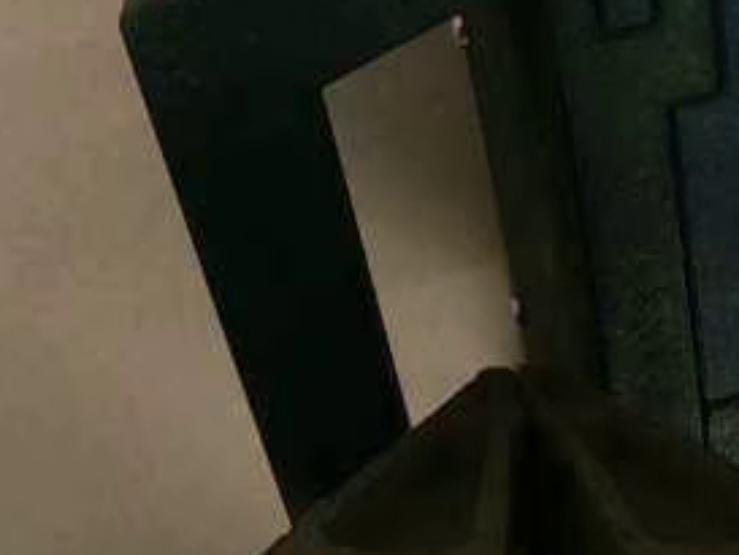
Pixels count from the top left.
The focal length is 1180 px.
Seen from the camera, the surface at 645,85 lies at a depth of 11.1 centimeters.
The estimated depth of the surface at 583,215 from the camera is 11.8 centimeters.
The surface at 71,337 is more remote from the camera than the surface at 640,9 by 11.3 centimeters.
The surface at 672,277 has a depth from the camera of 12.3 centimeters.
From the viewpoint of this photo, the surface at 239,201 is 11.3 centimeters away.
